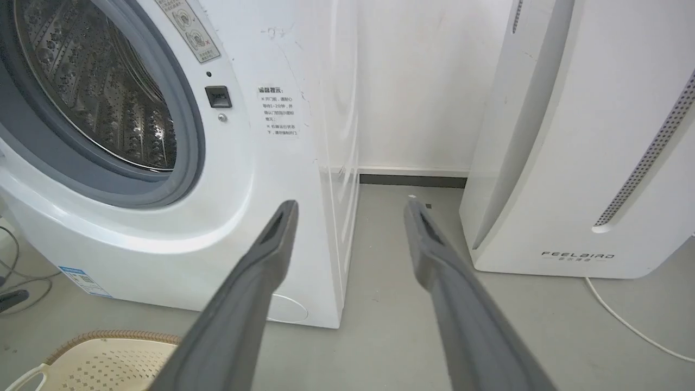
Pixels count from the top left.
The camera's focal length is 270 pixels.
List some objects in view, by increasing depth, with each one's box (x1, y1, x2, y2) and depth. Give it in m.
white air purifier: [460, 0, 695, 279], 0.406 m
beige plastic basket: [6, 330, 180, 391], 0.447 m
white washing machine: [0, 0, 358, 327], 0.607 m

